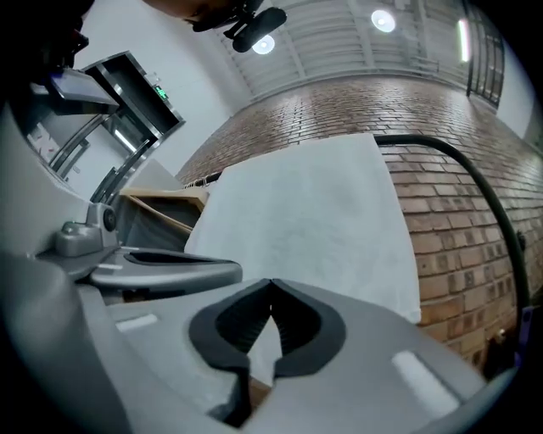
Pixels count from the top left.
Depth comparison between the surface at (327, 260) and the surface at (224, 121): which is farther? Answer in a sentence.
The farther one is the surface at (224, 121).

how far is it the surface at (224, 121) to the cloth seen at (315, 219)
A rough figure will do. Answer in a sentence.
I get 315 cm.

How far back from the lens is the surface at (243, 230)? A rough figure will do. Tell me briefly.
Around 21 cm.

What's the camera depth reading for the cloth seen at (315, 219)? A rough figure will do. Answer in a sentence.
I'd say 17 cm.

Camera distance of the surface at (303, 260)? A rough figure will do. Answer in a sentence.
I'd estimate 15 cm.

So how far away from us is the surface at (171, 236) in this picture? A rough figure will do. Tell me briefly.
Estimated at 31 cm.

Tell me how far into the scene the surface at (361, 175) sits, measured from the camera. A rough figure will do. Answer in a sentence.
The surface at (361, 175) sits about 17 cm away.

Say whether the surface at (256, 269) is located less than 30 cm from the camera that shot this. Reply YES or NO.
YES

